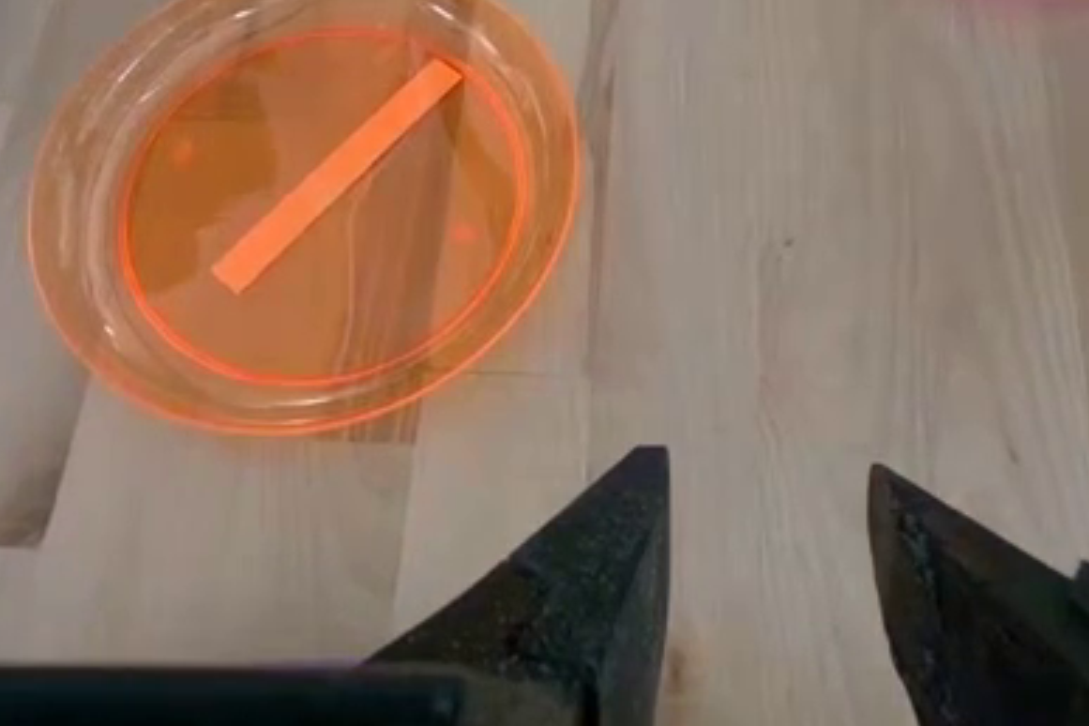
Query: Find the distance between the orange plate at pixel <243, 150> and the camera.
Result: around 28 centimeters
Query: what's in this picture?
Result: A clear orange plate with a flat orange strip on it sits on a wood-look surface, with two dark gripper jaws at the bottom of the frame.
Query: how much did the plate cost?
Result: Can't tell from the photo.
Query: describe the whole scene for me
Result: The view looks down on a pale wood-grain surface with a see-through orange plate at the upper left and a straight orange strip lying diagonally across it. Two dark, pointed gripper fingers come in from the bottom, open and with nothing between them. A blurry bit of pink shows at the top right edge.
